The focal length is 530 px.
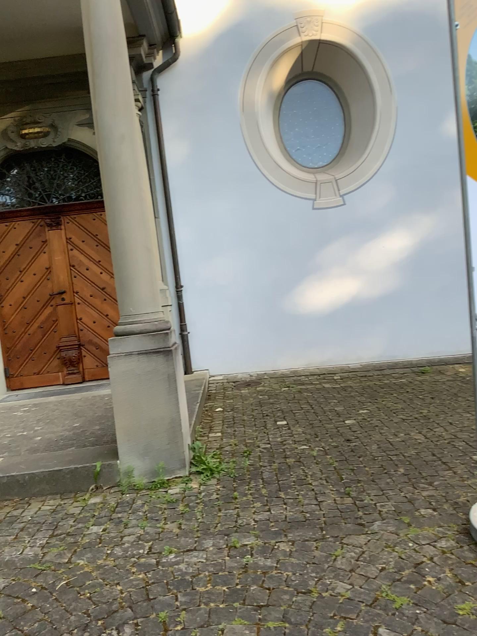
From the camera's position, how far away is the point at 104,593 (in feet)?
6.94

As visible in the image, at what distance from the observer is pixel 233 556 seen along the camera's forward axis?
7.55 ft

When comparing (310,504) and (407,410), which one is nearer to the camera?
(310,504)

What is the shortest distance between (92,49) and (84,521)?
281 cm

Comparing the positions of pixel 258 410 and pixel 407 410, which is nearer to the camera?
pixel 407 410

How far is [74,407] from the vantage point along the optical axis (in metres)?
4.63

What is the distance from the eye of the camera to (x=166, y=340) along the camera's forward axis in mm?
3381

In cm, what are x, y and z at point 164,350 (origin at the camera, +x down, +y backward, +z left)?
(25, -336, 47)

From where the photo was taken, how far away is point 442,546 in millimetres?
2244

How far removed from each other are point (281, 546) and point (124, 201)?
220cm

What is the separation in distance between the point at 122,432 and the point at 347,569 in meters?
1.68

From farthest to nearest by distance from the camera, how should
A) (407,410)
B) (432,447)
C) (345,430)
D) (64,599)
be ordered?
(407,410)
(345,430)
(432,447)
(64,599)

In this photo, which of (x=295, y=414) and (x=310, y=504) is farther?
(x=295, y=414)

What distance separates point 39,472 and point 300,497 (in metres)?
1.71

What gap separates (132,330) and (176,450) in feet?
2.68

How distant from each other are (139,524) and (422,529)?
1381 millimetres

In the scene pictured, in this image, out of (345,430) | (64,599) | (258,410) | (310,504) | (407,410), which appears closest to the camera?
(64,599)

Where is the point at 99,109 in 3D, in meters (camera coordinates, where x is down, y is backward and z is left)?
(-1.28, -3.35, 0.88)

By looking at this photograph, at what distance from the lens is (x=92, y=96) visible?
3.35 metres

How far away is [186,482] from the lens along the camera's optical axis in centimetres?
319

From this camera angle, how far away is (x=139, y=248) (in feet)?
11.1

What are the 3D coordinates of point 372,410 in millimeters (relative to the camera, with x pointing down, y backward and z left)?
(861, -4598, -1177)

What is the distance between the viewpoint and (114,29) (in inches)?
132
